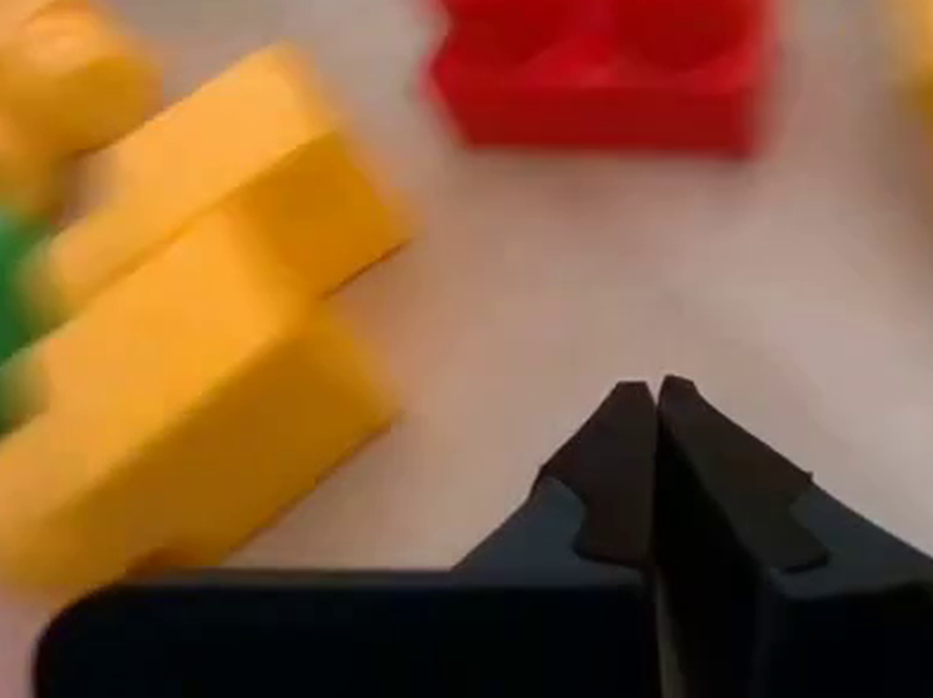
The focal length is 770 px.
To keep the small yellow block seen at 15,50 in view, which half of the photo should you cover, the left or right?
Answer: right
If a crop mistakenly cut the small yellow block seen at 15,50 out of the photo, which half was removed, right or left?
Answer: left
